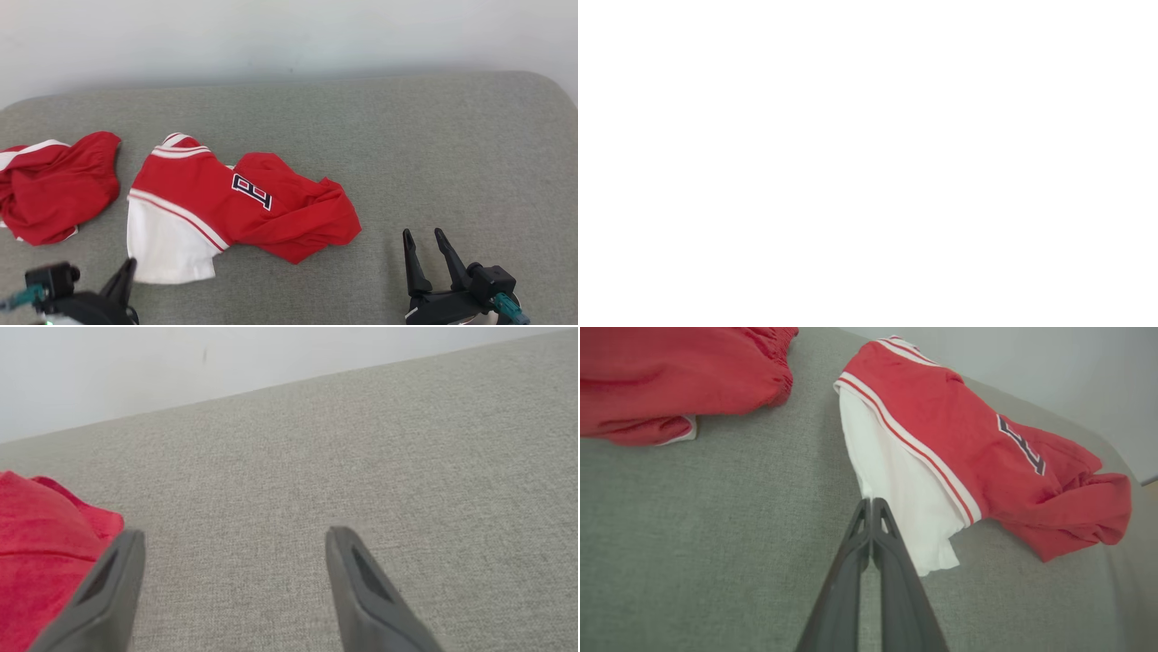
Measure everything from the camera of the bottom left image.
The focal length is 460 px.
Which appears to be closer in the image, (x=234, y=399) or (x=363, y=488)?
(x=363, y=488)

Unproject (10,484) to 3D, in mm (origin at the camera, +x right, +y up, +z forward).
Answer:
(-108, 3, 168)

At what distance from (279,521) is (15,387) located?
1.729 ft

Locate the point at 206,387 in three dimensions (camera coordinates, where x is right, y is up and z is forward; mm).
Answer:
(-105, 130, 587)

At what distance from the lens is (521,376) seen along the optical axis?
0.327m

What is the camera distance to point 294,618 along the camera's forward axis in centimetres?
17.9

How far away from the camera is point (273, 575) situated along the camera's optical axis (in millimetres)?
200

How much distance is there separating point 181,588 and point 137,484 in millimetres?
110

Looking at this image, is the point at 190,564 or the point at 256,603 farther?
the point at 190,564

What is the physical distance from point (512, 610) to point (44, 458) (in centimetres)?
35.2

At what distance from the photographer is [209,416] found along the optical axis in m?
0.379

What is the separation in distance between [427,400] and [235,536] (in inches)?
6.79

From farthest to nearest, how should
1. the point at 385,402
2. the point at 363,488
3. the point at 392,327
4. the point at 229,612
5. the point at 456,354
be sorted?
the point at 392,327, the point at 456,354, the point at 385,402, the point at 363,488, the point at 229,612

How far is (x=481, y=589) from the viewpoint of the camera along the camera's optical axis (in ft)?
0.582

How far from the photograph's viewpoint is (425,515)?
0.215m

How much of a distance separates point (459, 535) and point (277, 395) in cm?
22.6

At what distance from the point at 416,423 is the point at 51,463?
0.277 metres

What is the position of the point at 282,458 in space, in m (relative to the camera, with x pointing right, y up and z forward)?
(-0.004, 0.018, 0.280)

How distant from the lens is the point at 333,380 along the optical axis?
1.299 ft

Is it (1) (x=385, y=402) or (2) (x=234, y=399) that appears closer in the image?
(1) (x=385, y=402)

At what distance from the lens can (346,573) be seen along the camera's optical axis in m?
0.094

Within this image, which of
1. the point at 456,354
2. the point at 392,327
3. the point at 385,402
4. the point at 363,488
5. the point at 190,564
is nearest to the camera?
the point at 190,564

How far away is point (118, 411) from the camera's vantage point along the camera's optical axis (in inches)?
23.67
